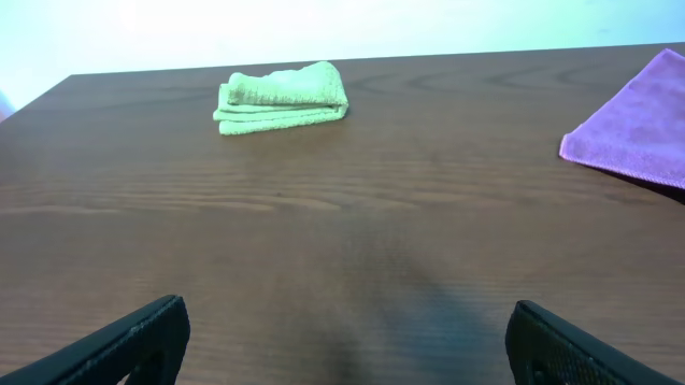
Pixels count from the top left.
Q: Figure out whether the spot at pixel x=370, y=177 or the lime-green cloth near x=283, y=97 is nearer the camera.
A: I'd say the spot at pixel x=370, y=177.
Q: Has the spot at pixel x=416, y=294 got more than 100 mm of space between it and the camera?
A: yes
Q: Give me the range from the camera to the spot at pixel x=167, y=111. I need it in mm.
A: Around 494 mm.
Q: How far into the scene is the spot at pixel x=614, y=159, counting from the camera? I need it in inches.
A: I'd say 13.0 in.
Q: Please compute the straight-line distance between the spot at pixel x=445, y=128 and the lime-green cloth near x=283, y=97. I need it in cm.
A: My estimate is 19.6 cm.
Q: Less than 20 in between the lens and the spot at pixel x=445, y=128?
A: yes
